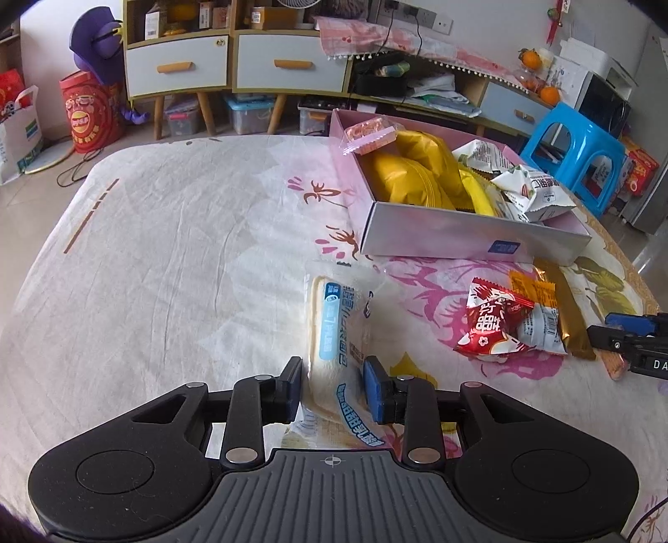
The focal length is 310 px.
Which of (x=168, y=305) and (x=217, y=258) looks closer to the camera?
(x=168, y=305)

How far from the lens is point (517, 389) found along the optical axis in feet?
0.565

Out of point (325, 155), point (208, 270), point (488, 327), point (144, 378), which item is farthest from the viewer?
point (325, 155)

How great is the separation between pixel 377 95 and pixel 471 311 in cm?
102.1

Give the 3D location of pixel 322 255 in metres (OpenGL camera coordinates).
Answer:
(-0.009, 0.025, -0.227)

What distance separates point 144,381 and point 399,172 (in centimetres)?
22.8

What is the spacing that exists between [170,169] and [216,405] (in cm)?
27.8

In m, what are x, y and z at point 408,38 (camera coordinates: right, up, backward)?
(0.258, 0.872, -0.802)

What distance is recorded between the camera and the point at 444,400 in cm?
9.1

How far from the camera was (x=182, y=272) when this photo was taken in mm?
198

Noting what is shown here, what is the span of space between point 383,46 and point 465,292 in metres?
0.991

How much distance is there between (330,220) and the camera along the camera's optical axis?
10.00 inches

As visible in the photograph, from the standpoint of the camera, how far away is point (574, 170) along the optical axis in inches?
31.84

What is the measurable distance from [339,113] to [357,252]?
7.17 inches

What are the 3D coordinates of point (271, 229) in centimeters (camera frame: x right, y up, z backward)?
(-5.0, 4.7, -23.7)

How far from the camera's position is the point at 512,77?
905 mm

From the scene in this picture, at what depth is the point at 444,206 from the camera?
8.89 inches

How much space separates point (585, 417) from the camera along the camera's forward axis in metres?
0.158

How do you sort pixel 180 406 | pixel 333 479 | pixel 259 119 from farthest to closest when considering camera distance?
pixel 259 119 > pixel 180 406 > pixel 333 479

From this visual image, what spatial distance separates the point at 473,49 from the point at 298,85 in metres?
0.856

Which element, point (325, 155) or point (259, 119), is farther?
point (259, 119)

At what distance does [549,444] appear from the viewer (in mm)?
54

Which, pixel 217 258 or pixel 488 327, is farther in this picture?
pixel 217 258
